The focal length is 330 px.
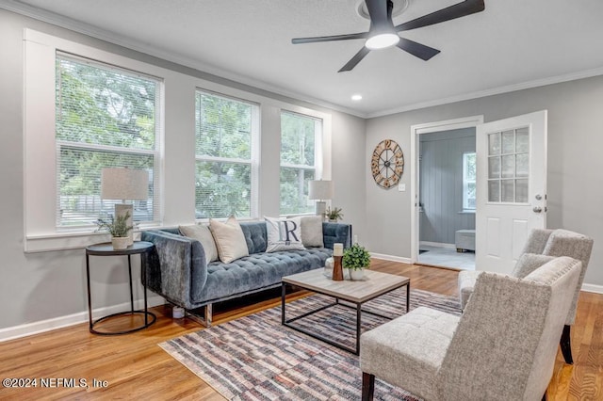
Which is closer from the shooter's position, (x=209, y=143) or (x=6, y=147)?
(x=6, y=147)

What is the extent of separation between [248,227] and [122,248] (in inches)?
54.8

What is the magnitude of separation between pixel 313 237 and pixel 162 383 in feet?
8.08

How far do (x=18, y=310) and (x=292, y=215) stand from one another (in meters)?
3.06

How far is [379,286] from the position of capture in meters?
2.50

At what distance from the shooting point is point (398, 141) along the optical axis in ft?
17.8

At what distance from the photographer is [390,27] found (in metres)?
2.12

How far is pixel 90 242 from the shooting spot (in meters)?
2.84

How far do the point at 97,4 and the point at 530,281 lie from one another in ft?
10.6

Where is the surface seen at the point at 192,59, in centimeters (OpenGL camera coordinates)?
(-116, 150, -349)

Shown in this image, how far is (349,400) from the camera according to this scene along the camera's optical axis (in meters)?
1.74

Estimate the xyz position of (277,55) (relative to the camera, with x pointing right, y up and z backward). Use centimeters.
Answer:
(-25, 150, -337)

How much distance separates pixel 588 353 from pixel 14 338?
4.19 meters

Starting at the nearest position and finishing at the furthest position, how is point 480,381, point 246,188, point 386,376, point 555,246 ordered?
point 480,381
point 386,376
point 555,246
point 246,188

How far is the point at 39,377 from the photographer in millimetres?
1965

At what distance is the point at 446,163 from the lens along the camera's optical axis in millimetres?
7090

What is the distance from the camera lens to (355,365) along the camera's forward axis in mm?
2104

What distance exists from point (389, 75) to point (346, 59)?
2.40 feet

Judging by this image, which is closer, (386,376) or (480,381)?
(480,381)

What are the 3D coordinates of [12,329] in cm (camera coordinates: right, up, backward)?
(-219, -98, -248)

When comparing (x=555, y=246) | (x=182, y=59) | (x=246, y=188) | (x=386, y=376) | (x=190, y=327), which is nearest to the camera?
(x=386, y=376)

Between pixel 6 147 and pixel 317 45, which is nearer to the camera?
pixel 6 147

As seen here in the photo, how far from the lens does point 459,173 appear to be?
6.89 m
